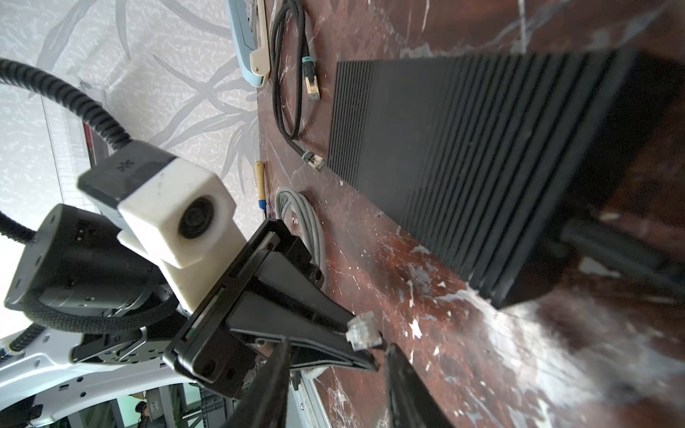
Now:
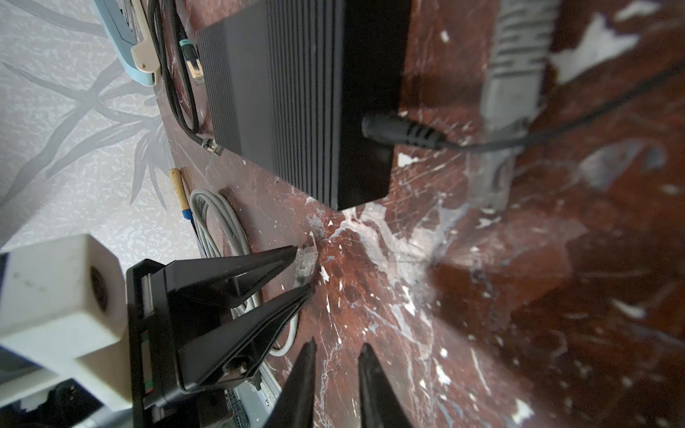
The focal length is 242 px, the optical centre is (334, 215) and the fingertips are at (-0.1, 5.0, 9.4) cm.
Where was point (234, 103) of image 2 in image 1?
[364, 139]
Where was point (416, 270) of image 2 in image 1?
[570, 394]
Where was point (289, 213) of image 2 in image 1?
[386, 251]
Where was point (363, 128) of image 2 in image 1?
[565, 232]
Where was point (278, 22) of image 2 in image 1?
[467, 87]
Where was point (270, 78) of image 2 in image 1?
[432, 136]
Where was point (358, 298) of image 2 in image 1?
[459, 375]
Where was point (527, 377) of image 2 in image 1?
out of view
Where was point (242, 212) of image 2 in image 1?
[325, 226]
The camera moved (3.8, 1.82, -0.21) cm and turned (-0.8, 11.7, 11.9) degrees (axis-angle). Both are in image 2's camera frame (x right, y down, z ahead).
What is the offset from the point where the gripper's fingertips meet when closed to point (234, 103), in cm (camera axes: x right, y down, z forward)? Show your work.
Match in image 1: (364, 139)
Lens distortion: small
Without the rotation = (364, 139) rotated by (0.8, -11.7, -11.9) degrees = (298, 136)
Shift in x = 298 − 234 = 64 px
Pixels from centre = 298 − 334 = -36 px
Depth = (focal length × move right − pixels from centre × move ahead) / shift = (242 × 3.8 − (-36) × (-0.21)) / 64 = (919.6 − 7.56) / 64 = 912.04 / 64 = 14.3 cm
Right of the camera ≈ -5.9 cm
Down from the camera ≈ -6.2 cm
Offset = (right, down, depth) − fingertips = (-5.9, -6.2, 14.3) − (-0.1, 5.0, 9.4) = (-5.8, -11.2, 4.9) cm
Between the fingers? no
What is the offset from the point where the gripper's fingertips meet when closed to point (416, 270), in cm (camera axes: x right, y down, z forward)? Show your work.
Match in image 1: (570, 394)
Lens distortion: small
Without the rotation = (570, 394) rotated by (0.8, -11.7, -11.9) degrees = (512, 322)
Shift in x = 512 − 416 = 96 px
Pixels from centre = 512 − 334 = 178 px
Depth = (focal length × move right − pixels from centre × move ahead) / shift = (242 × 3.8 − 178 × (-0.21)) / 96 = (919.6 − (-37.38)) / 96 = 956.98 / 96 = 10.0 cm
Right of the camera ≈ 3.4 cm
Down from the camera ≈ 2.1 cm
Offset = (right, down, depth) − fingertips = (3.4, 2.1, 10.0) − (-0.1, 5.0, 9.4) = (3.5, -2.9, 0.6) cm
Between the fingers? no
